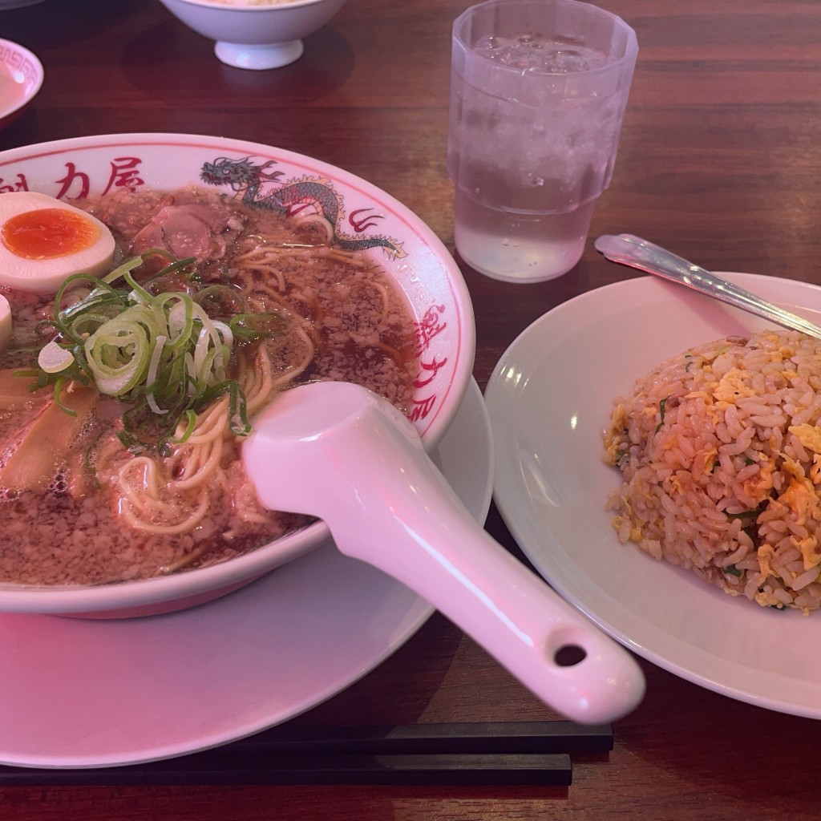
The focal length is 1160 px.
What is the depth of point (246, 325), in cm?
54.4
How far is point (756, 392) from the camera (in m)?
0.54
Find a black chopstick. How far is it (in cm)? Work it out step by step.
Pixel: (441, 738)
Edges: (234, 744), (612, 738)
Apparent size = √((612 − 234)² + (744 − 738)²) = 378 px
Real size ≈ 14.5 cm
Distance from the camera = focal length × real size / apparent size = 1160 × 14.5 / 378 = 44.5 cm
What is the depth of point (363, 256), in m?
0.58
